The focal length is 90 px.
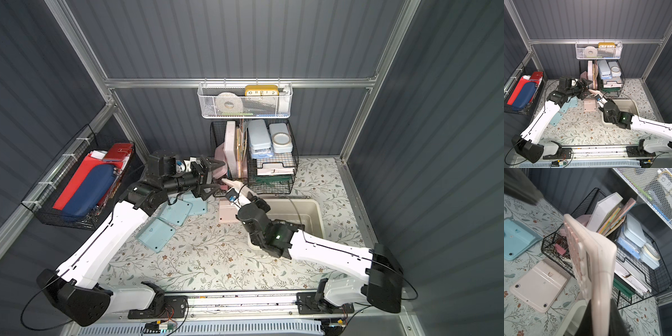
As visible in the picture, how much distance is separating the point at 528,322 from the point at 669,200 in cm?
55.4

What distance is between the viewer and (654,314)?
50.7 cm

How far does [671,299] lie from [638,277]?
495 mm

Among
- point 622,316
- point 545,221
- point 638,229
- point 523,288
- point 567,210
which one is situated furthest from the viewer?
point 567,210

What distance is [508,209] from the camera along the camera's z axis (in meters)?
0.461

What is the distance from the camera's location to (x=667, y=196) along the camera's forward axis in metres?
0.282

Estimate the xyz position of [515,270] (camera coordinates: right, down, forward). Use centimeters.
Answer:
(-22.7, 5.4, 34.3)

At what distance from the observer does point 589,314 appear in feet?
0.230

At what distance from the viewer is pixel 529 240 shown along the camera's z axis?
0.385m

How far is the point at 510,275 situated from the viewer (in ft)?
1.081

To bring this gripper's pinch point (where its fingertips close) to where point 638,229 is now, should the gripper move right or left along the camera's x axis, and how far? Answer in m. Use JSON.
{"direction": "right", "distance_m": 0.199}

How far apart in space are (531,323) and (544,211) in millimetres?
488

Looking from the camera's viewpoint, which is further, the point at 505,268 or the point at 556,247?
the point at 556,247

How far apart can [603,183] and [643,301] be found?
0.655 meters

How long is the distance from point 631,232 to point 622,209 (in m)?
0.083

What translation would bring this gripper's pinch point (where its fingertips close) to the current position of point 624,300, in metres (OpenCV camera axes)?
(0.169, 0.183, 0.367)

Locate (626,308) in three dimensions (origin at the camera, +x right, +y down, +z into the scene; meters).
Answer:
(0.191, 0.259, 0.444)

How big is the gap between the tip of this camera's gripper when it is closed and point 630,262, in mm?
269

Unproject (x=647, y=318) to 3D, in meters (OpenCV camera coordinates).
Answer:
(0.322, 0.336, 0.467)

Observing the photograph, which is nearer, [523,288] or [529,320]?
[529,320]

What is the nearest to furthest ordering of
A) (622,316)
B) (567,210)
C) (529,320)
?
(529,320)
(622,316)
(567,210)

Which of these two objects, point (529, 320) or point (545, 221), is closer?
point (529, 320)

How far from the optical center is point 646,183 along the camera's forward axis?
29.4 centimetres

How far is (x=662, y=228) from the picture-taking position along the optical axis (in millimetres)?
428

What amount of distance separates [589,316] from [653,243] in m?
0.550

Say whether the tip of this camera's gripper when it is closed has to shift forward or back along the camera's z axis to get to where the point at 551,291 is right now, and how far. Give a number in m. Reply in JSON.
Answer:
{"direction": "forward", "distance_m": 0.235}

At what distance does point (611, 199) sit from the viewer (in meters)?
0.336
